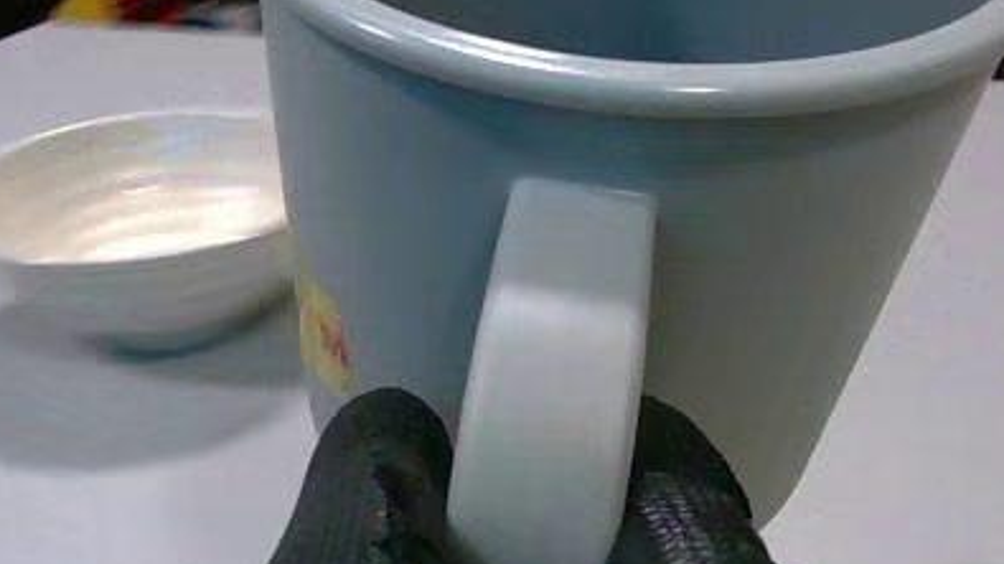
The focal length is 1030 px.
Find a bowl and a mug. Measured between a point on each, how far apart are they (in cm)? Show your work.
Bowl: at (130, 227), depth ≈ 43.7 cm
Mug: at (639, 36), depth ≈ 15.4 cm
Difference in the image plane ≈ 15.7 cm
Depth difference = 43.7 − 15.4 = 28.3 cm
Distance = √(difference in the image plane² + depth difference²) = √(15.7² + 28.3²) = 32.4 cm
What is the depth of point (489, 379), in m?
0.071
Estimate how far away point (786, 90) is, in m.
0.078
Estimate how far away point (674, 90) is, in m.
0.077
